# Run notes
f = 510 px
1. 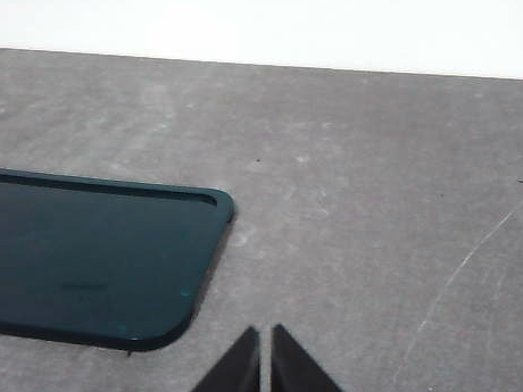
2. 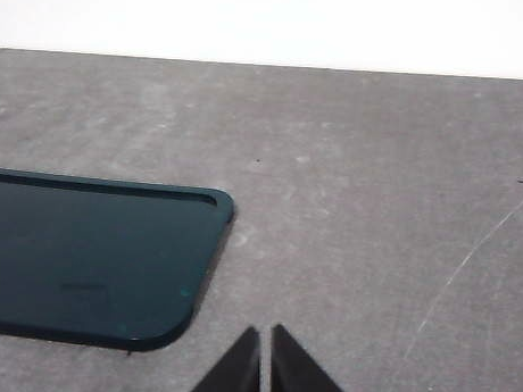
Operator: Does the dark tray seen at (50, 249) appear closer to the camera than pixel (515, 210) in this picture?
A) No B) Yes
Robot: B
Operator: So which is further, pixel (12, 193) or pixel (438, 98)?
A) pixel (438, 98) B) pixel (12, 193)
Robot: A
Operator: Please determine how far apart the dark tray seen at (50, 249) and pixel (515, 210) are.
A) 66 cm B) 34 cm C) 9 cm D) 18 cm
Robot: B
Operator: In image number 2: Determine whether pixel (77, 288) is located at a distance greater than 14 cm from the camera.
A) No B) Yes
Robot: B
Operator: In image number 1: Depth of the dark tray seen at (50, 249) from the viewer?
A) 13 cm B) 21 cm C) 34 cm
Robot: C
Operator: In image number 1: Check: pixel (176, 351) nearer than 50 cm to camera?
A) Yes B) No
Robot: A
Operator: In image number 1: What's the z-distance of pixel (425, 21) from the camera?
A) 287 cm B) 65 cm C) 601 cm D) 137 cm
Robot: B
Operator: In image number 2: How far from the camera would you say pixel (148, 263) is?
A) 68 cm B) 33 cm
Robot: B
